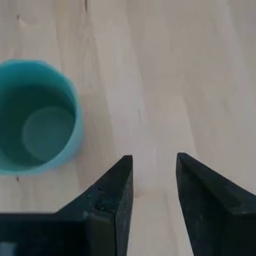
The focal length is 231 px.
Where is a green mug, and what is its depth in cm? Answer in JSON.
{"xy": [20, 116], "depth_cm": 24.2}
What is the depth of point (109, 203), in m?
0.06
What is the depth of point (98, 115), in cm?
27.5
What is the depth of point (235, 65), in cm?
30.1
